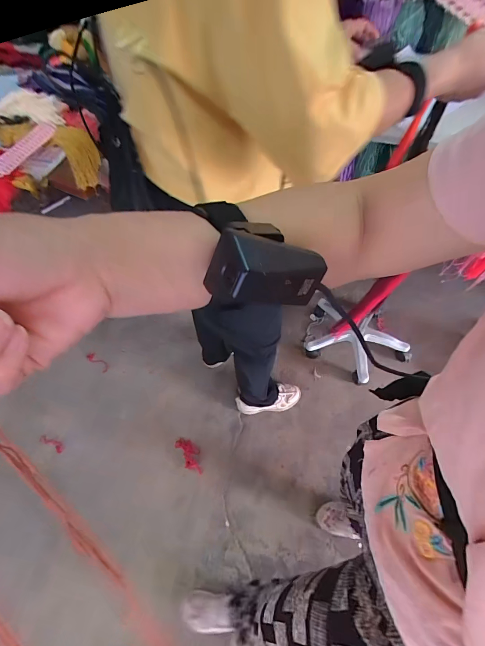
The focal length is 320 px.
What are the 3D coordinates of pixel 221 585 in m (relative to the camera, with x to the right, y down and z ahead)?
(-0.060, 0.761, 0.909)

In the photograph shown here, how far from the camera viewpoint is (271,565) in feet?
3.042

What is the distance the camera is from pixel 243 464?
1.086m

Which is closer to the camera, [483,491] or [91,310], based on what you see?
[91,310]

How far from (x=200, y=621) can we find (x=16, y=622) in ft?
1.465

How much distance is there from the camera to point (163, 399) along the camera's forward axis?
44.86 inches

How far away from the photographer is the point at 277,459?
1092 millimetres

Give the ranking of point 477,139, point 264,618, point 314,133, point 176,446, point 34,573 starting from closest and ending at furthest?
1. point 477,139
2. point 314,133
3. point 264,618
4. point 34,573
5. point 176,446

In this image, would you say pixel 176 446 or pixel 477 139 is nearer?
pixel 477 139

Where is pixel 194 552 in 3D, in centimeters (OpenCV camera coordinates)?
(-14.5, 68.9, 94.1)

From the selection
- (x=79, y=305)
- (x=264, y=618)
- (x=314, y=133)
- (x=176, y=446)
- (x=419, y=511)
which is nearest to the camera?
(x=79, y=305)

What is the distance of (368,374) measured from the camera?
1249mm

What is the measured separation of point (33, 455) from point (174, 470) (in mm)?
486

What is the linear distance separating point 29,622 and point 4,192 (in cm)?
119.5

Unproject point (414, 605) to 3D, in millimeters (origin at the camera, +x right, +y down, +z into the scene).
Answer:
(144, 236, 264)

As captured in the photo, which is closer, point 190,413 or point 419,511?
point 419,511

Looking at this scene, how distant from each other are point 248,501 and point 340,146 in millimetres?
1047

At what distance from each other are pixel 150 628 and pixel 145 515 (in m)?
0.265

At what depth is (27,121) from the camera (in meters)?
1.053

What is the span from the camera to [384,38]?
65.4cm

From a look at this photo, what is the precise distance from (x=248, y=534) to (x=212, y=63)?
3.752ft

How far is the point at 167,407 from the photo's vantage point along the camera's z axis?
113.4cm

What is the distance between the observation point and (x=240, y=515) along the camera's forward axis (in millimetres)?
1020
